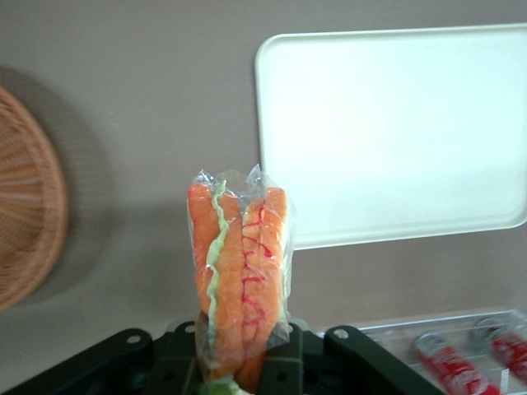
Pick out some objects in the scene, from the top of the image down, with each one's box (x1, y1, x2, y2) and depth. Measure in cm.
white tray: [255, 24, 527, 249]; 41.4 cm
wicker basket: [0, 86, 68, 311]; 37.6 cm
clear plastic container: [361, 309, 527, 395]; 47.6 cm
red soda can: [469, 318, 527, 383]; 48.0 cm
red soda can: [411, 332, 501, 395]; 41.4 cm

